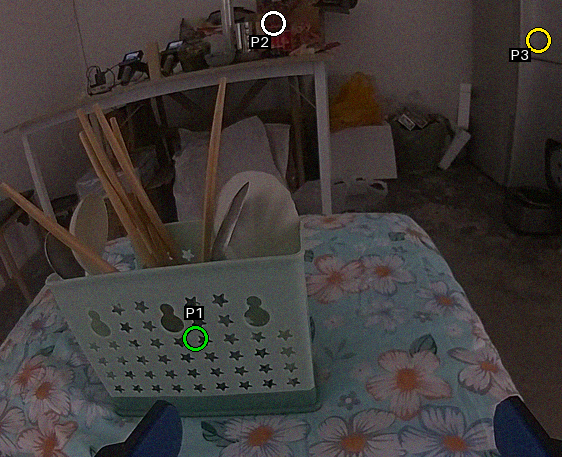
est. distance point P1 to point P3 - 6 feet.
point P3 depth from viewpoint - 5 feet.
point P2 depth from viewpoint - 5 feet.
